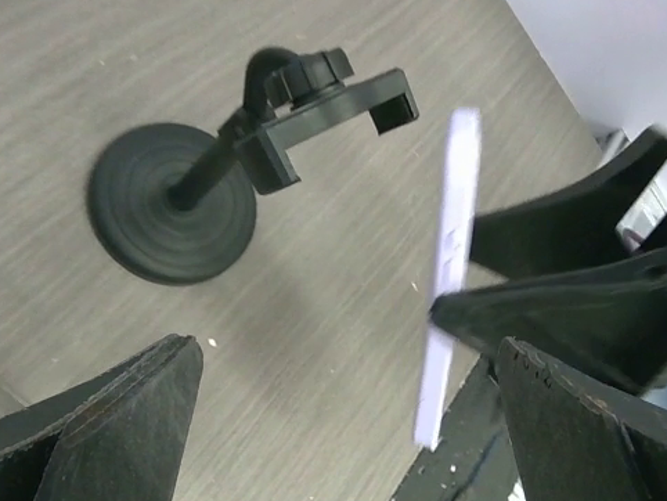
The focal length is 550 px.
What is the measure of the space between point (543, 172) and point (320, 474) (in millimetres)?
406

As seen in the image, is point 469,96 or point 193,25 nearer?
point 193,25

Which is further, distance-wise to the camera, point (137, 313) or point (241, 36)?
point (241, 36)

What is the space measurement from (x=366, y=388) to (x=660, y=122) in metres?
0.523

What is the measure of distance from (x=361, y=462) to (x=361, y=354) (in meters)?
0.083

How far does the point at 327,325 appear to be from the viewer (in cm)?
42.3

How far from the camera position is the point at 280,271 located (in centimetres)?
41.3

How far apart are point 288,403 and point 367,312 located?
0.100 meters

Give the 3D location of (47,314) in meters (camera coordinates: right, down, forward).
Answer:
(-0.171, 0.039, 0.330)

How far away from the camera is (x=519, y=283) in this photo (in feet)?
0.669

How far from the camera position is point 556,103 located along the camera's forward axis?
63.9 cm

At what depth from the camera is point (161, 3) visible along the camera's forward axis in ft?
1.345

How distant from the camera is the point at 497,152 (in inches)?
22.31

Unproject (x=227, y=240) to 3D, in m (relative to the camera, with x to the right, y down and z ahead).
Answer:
(-0.073, -0.007, 0.383)

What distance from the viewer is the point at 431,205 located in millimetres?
504

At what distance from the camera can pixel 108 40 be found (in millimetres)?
384

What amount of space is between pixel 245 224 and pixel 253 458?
6.46 inches

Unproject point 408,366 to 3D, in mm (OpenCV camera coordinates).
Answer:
(64, 98, 454)

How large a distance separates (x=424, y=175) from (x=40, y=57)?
1.028 feet

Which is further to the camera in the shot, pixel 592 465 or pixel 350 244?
pixel 350 244

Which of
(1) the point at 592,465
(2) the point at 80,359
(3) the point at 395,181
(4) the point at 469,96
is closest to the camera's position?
(1) the point at 592,465

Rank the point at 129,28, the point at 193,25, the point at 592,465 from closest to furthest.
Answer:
the point at 592,465 → the point at 129,28 → the point at 193,25

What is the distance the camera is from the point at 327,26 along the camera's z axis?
0.484 metres
